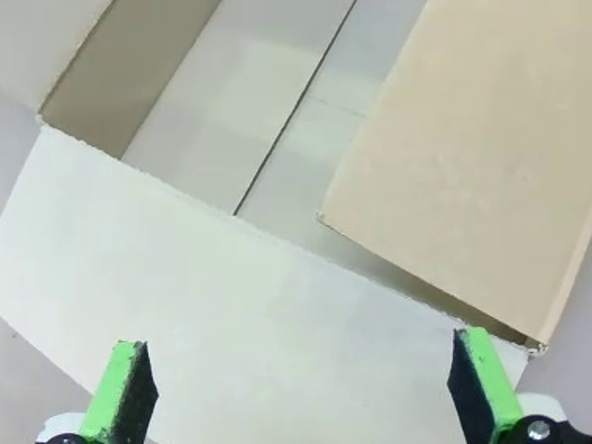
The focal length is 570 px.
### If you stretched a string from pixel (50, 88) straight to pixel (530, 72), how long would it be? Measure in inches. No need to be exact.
12

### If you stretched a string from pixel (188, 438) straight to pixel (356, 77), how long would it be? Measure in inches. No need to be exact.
11

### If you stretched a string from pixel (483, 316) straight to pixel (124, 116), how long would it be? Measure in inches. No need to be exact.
13

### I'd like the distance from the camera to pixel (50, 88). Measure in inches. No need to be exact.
14

